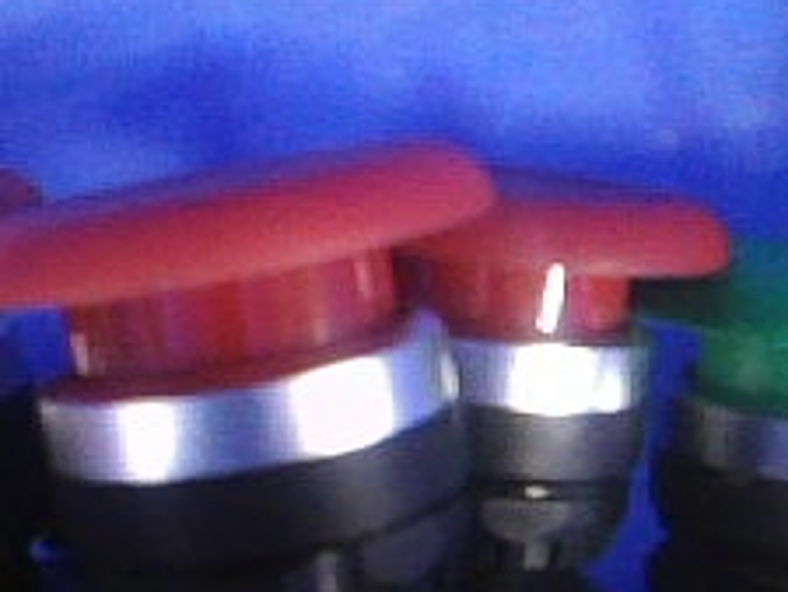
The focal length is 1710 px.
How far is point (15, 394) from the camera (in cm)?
14.0
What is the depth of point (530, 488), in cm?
14.3
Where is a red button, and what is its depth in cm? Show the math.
Location: (204, 271)
Endpoints: (203, 173), (236, 363)
Span in the image = √((236 - 203)² + (363 - 173)²) = 193 px
Actual span ≈ 1.2 cm
Distance from the camera = focal length × actual span / span in the image = 1710 × 1.2 / 193 = 10.6 cm
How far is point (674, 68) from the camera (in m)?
0.168
